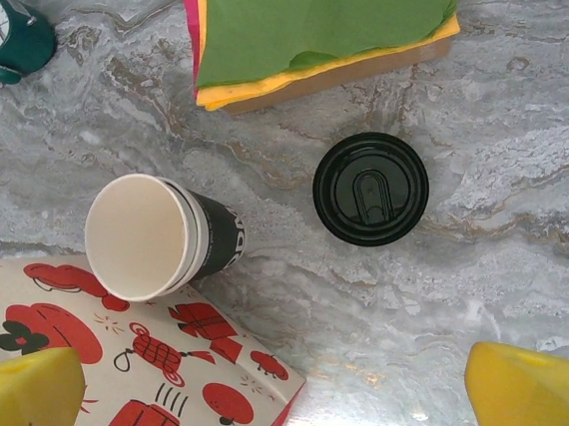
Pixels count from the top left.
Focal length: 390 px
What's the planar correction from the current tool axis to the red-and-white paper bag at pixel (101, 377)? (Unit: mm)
Move 92 millimeters left and 95 millimeters down.
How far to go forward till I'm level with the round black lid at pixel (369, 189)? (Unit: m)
0.232 meters ahead.
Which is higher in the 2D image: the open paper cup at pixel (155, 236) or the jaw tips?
The open paper cup at pixel (155, 236) is higher in the 2D image.
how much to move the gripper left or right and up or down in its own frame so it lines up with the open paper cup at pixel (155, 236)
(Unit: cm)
Move 8.2 centimeters left and 5.8 centimeters down.
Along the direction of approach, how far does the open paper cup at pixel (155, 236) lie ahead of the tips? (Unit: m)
The open paper cup at pixel (155, 236): 0.174 meters.
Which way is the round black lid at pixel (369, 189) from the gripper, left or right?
Right, that's it.
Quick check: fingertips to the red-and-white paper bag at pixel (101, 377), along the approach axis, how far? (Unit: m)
0.082 meters more.
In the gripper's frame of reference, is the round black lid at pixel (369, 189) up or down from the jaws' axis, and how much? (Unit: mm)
You'd move 45 millimeters down.
